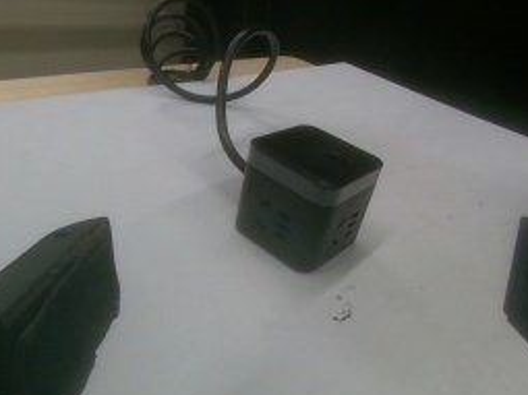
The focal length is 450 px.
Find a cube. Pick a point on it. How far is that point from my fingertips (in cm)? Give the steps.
Where the fingertips would meet: pixel (303, 239), depth ~ 11.4 cm
Cube: pixel (305, 195), depth ~ 22.5 cm
Ahead = object depth - fingertip depth = 22.5 - 11.4 = 11.1 cm
Right of the fingertips ~ 1.0 cm
Down from the fingertips ~ -1.4 cm
Total distance = sqrt(ahead**2 + right**2 + down**2) = sqrt(11.1**2 + 1.0**2 + (-1.4)**2) = 11.2 cm
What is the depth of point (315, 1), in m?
1.03
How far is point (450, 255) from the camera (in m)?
0.29
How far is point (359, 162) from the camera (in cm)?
24.7
